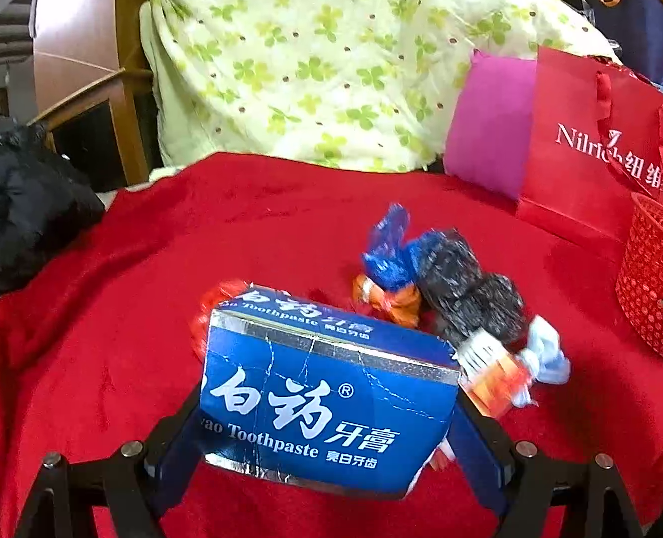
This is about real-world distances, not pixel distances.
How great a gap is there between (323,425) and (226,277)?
321 millimetres

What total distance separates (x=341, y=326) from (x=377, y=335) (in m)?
0.01

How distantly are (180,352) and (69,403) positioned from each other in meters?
0.14

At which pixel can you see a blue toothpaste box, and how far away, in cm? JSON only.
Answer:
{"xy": [326, 400], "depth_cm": 9.0}

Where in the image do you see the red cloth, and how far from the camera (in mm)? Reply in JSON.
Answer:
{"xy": [75, 360], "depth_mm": 256}

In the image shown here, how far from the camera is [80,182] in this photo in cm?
61.0

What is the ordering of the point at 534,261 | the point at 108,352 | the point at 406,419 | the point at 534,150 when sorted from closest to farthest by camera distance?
the point at 406,419
the point at 108,352
the point at 534,261
the point at 534,150

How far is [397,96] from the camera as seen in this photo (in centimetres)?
89.4

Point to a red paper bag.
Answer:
(607, 149)

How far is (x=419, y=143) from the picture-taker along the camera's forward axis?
888mm

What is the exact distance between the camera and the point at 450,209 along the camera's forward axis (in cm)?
50.4

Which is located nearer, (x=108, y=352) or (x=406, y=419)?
(x=406, y=419)

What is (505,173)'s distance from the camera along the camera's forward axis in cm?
54.6

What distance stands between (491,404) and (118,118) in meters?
1.06

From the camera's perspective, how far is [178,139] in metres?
0.90

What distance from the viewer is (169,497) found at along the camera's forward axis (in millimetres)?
57

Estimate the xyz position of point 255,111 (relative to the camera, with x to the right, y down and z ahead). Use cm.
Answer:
(-21.5, -46.5, 80.0)

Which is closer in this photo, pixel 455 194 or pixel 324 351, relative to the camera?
pixel 324 351

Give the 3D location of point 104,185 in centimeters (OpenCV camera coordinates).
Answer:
(-73.1, -29.6, 78.2)

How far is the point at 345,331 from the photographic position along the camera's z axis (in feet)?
0.34
